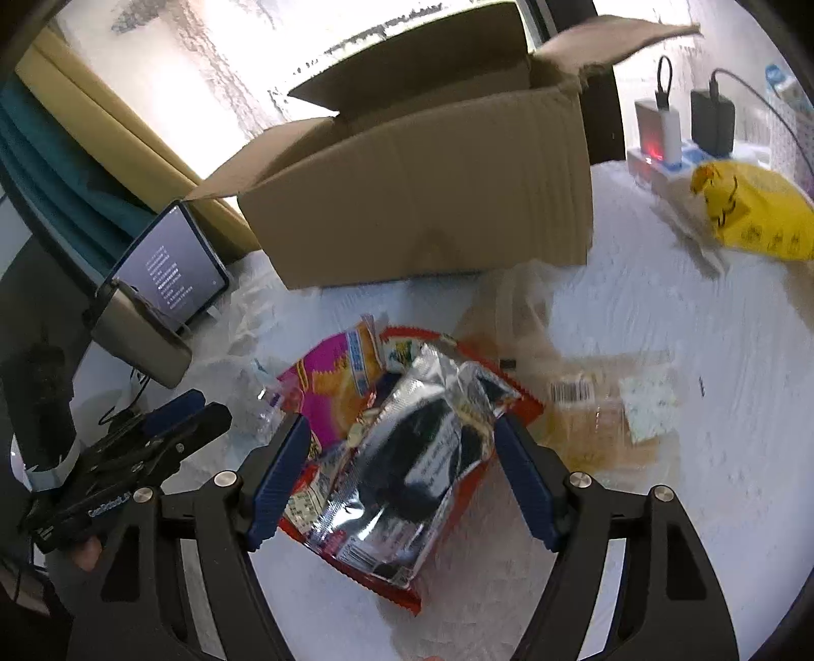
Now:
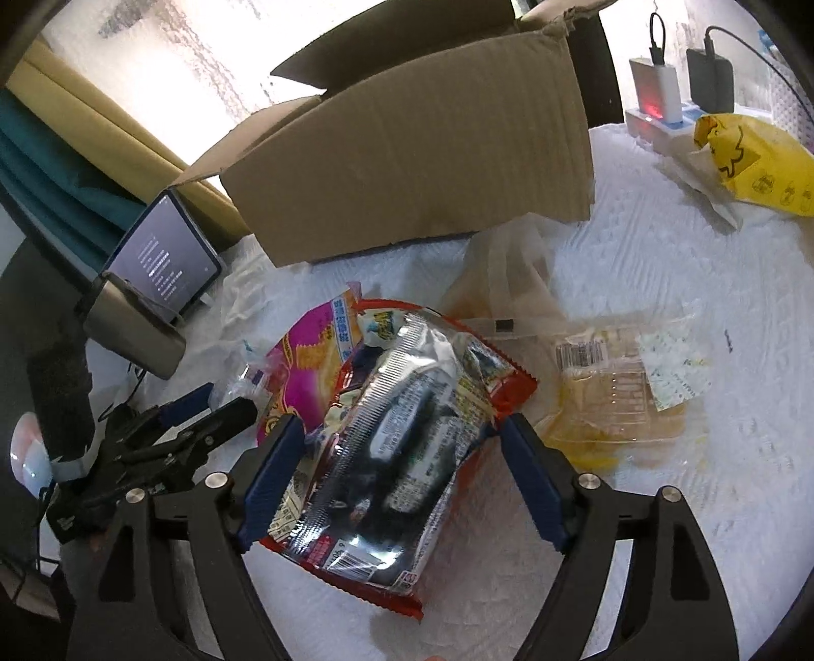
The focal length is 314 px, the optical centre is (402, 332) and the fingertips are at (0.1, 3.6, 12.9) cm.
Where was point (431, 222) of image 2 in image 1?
[440, 259]
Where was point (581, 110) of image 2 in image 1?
[587, 162]
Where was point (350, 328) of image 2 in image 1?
[364, 359]
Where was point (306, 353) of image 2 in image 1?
[322, 379]
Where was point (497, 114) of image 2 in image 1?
[510, 165]
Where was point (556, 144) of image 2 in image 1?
[562, 195]
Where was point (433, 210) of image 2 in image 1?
[442, 248]
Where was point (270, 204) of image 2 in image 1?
[288, 229]
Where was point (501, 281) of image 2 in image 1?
[507, 323]
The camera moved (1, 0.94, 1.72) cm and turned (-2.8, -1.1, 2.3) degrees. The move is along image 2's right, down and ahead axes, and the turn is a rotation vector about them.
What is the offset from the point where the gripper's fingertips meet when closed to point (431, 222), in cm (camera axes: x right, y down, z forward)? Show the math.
Same point in image 1: (440, 259)
Lens distortion: too large to triangulate
Depth ≈ 19.1 cm
Right of the camera ≈ 1.8 cm
Down from the camera ≈ -7.0 cm
From the fingertips = (right, down, depth) − fingertips = (1.8, -7.0, 19.1) − (0.1, 3.6, 12.9) = (1.7, -10.6, 6.2) cm
Between the fingers? no
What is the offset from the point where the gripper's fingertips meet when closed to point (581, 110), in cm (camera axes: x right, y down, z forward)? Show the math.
Same point in image 1: (587, 162)
Lens distortion: too large to triangulate
Depth ≈ 11.5 cm
Right of the camera ≈ 9.5 cm
Down from the camera ≈ -11.9 cm
From the fingertips = (right, down, depth) − fingertips = (9.5, -11.9, 11.5) − (0.1, 3.6, 12.9) = (9.4, -15.5, -1.4) cm
Between the fingers? no
